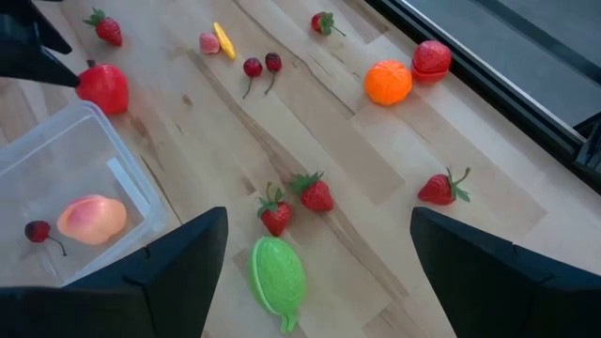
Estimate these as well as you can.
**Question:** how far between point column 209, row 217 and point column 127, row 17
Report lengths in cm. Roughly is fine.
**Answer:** About 48 cm

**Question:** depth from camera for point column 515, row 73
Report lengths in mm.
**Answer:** About 1317 mm

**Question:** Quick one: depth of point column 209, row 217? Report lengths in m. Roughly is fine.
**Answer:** About 0.09 m

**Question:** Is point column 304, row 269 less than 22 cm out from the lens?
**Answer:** No

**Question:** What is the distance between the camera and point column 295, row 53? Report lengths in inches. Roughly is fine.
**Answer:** About 16 in

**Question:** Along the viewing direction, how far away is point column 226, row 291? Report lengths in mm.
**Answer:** About 304 mm

